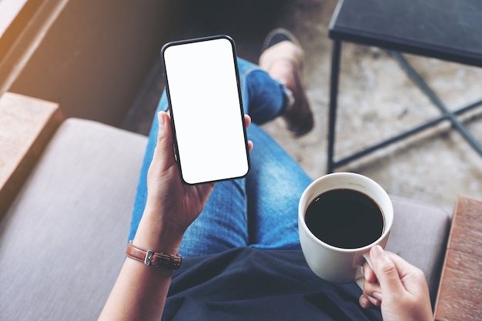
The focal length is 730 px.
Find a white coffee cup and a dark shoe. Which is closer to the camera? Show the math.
White coffee cup: at (337, 255), depth ≈ 75.7 cm
Dark shoe: at (294, 57), depth ≈ 146.4 cm
Depths: 75.7 < 146.4
Answer: white coffee cup
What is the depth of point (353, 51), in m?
1.654
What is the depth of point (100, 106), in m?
1.432
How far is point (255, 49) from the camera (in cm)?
166.7
